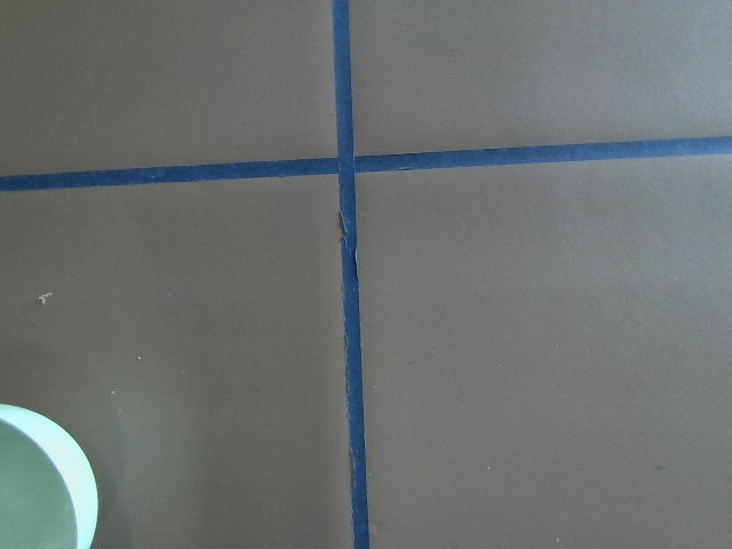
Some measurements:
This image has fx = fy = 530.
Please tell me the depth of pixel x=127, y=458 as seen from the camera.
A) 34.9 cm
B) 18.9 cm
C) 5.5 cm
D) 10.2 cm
A) 34.9 cm
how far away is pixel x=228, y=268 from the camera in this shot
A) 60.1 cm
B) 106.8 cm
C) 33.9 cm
C) 33.9 cm
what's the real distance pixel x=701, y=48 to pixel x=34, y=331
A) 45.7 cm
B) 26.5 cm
A) 45.7 cm
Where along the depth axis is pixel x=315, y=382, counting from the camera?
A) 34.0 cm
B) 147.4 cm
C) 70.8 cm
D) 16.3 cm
A) 34.0 cm
